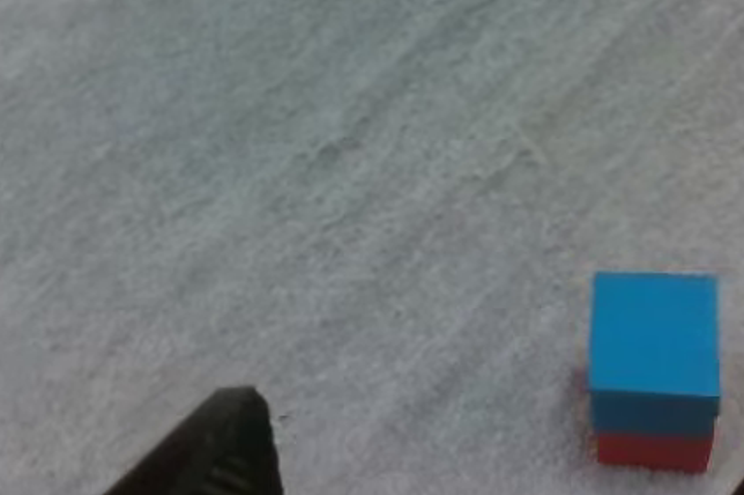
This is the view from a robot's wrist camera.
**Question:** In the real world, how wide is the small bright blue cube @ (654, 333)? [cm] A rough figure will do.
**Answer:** About 4 cm

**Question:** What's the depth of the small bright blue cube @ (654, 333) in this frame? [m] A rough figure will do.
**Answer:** About 0.33 m

